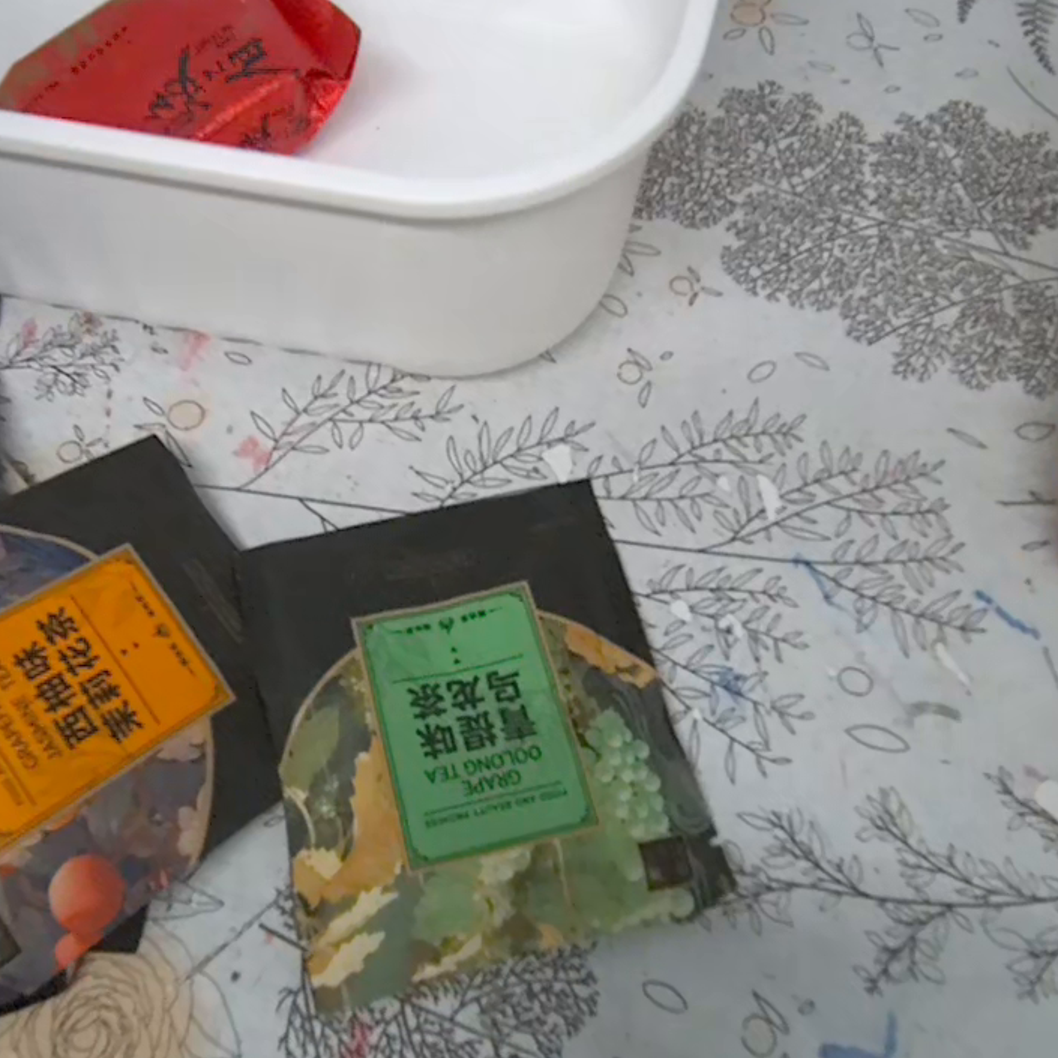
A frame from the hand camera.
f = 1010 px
I'd like to know the width of the green label near (462, 682).
~3.5 centimetres

